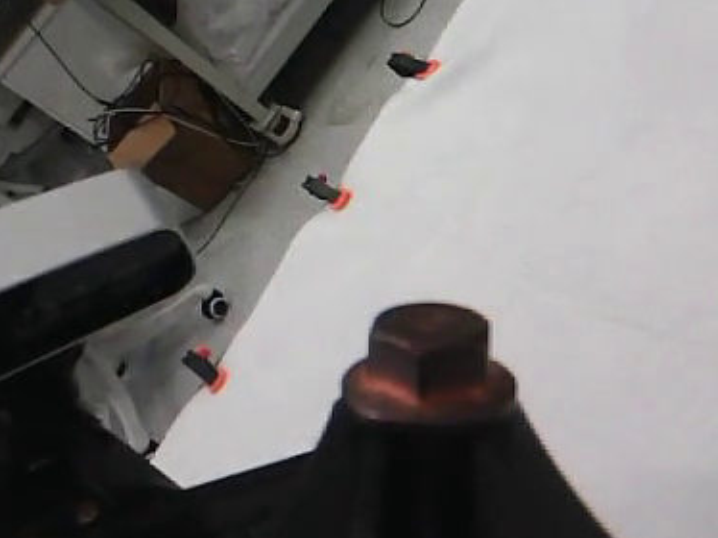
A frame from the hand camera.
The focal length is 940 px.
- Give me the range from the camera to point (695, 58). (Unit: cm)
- 54.3 centimetres.
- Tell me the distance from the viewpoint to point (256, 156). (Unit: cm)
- 261.3 centimetres.
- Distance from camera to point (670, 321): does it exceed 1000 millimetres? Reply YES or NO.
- NO.
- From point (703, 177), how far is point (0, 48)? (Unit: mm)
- 2596 millimetres.
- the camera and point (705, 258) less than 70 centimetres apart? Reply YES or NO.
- YES.
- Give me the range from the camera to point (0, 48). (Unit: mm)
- 2726 millimetres.
